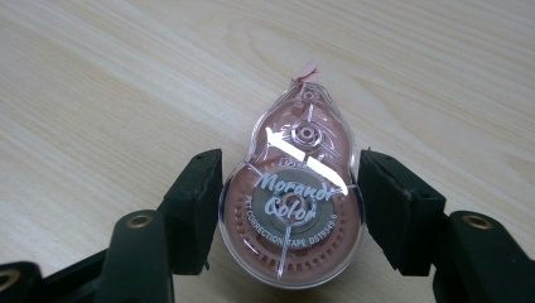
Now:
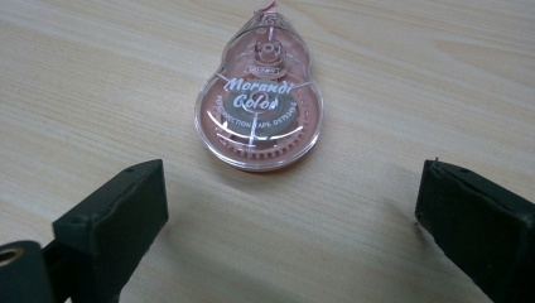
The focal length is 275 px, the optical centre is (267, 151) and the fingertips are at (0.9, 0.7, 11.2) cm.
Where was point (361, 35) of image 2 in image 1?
[433, 136]
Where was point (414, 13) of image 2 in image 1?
[488, 118]
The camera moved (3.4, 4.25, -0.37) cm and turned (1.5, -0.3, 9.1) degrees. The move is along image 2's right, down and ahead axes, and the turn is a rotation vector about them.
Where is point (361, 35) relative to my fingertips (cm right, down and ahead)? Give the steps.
Same point in image 1: (433, 136)
Lens distortion: small
Corrected for the turn = (433, 136) rotated by (-1.5, 0.3, -9.1) degrees = (431, 117)
Disparity in y = 117 − 35 = 82 px
Pixels from centre = 117 − 151 = -34 px
Depth = (focal length × move down − pixels from centre × move ahead) / disparity = (275 × 4.25 − (-34) × (-0.37)) / 82 = (1168.75 − 12.58) / 82 = 1156.17 / 82 = 14.1 cm
Right of the camera = (x − centre x) × depth / focal length = (361 − 267) × 14.1 / 275 = 4.8 cm
Down from the camera = (y − centre y) × depth / focal length = (35 − 151) × 14.1 / 275 = -5.9 cm
From the fingertips = (right, down, depth) − fingertips = (4.8, -5.9, 14.1) − (0.9, 0.7, 11.2) = (3.9, -6.6, 2.9) cm
Between the fingers? no
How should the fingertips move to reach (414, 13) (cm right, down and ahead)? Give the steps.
Same point in image 1: (488, 118)
Lens distortion: small
Corrected for the turn = (488, 118) rotated by (-1.5, 0.3, -9.1) degrees = (482, 91)
Disparity in y = 91 − 13 = 78 px
Pixels from centre = 91 − 151 = -60 px
Depth = (focal length × move down − pixels from centre × move ahead) / disparity = (275 × 4.25 − (-60) × (-0.37)) / 78 = (1168.75 − 22.2) / 78 = 1146.55 / 78 = 14.7 cm
Right of the camera ≈ 8.0 cm
Down from the camera ≈ -7.5 cm
From the fingertips = (right, down, depth) − fingertips = (8.0, -7.5, 14.7) − (0.9, 0.7, 11.2) = (7.1, -8.2, 3.5) cm
Between the fingers? no
